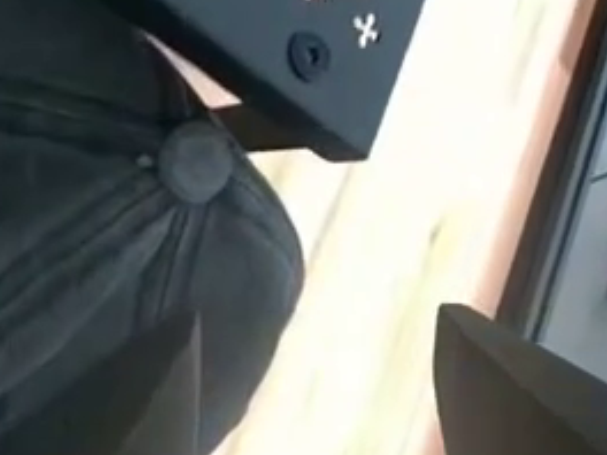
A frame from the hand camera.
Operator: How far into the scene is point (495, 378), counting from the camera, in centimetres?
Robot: The camera is 8.7 cm from point (495, 378).
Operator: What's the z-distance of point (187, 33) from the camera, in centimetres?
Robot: I'd estimate 13.0 cm.
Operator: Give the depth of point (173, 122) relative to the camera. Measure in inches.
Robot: Roughly 6.3 in.
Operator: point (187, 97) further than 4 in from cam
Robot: yes
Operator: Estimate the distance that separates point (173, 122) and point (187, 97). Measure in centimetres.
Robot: Approximately 0.7 cm.
